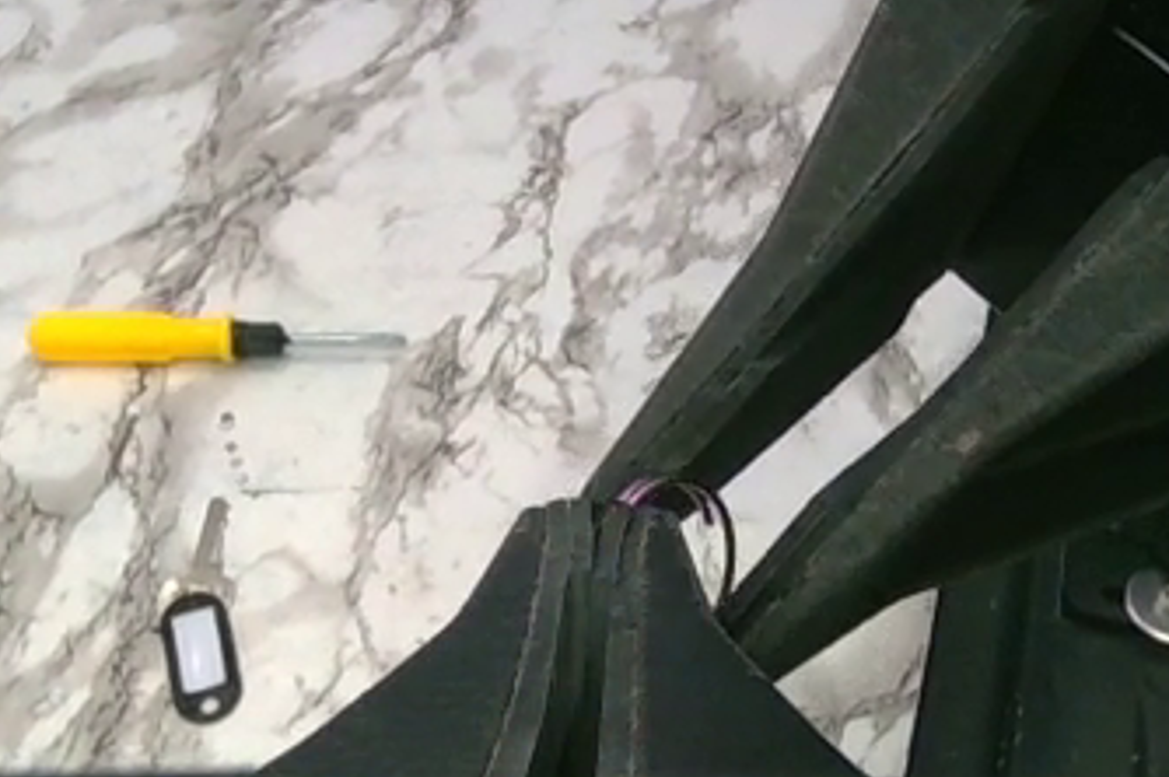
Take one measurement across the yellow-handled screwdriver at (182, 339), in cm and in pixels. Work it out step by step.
Real size ~ 14.4 cm
Edge pixels: (29, 339), (404, 339)
Size in pixels = 404 - 29 = 375 px
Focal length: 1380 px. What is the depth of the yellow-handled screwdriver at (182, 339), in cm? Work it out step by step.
Distance from the camera = focal length * real size / size in pixels = 1380 * 14.4 / 375 = 53.0 cm
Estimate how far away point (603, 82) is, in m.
0.659
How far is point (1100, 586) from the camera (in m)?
0.480
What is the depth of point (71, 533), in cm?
48.9
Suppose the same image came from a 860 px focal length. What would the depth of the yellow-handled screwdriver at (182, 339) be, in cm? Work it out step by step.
Distance from the camera = focal length * real size / size in pixels = 860 * 14.4 / 375 = 33.0 cm
